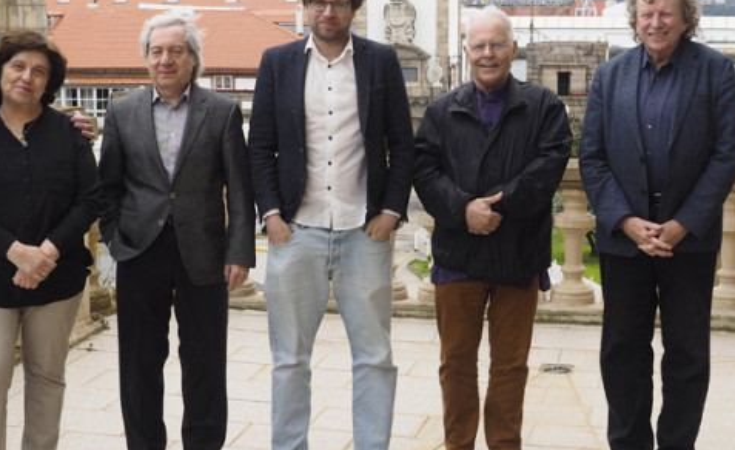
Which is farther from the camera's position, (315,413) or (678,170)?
(315,413)

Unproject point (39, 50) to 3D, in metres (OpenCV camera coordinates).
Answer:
(-1.06, -0.56, 4.37)

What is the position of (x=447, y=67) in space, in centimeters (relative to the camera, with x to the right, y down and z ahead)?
(416, -820, 7066)

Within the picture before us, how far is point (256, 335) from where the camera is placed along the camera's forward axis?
23.0ft

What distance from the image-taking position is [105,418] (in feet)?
18.4

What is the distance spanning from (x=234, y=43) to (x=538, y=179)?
51032 millimetres

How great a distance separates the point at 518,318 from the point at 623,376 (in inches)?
16.2

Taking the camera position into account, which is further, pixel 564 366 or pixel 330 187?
pixel 564 366

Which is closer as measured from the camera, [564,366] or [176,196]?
[176,196]

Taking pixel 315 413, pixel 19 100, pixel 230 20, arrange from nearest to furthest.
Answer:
pixel 19 100
pixel 315 413
pixel 230 20

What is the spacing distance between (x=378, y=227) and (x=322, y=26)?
0.69 m

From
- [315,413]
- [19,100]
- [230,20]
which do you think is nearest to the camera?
[19,100]

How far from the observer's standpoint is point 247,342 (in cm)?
686

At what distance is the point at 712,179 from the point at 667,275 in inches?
14.1

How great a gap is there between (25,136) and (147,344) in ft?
2.80

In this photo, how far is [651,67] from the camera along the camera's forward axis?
454 cm

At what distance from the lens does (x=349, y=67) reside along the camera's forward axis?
4571 mm

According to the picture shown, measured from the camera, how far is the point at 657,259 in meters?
4.58

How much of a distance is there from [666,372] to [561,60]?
7044 cm

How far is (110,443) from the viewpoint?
528 cm

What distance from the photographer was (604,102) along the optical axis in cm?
458

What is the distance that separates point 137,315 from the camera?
185 inches

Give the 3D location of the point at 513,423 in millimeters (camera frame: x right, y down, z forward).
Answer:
(507, 686, 4719)
